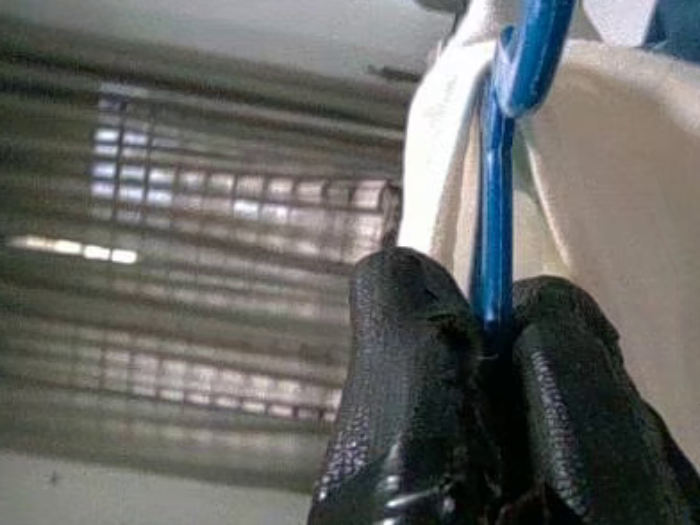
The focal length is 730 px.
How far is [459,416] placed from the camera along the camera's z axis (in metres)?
0.064

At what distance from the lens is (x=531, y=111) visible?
0.086 m

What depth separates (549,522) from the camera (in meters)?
0.061

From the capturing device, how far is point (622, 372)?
73mm

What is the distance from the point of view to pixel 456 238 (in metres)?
0.114

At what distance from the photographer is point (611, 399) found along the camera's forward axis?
0.218ft

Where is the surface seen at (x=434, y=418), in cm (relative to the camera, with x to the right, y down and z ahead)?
(0.7, 1.4, 6.3)

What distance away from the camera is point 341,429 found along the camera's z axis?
0.221 feet

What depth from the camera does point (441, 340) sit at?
0.236ft

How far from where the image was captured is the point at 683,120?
129mm
